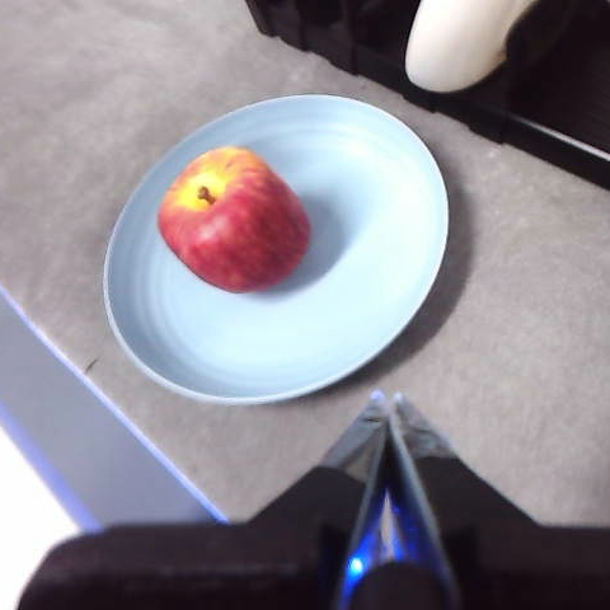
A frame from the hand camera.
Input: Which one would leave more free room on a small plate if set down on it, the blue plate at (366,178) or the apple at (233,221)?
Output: The apple
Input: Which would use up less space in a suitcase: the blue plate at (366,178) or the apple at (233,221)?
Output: The apple
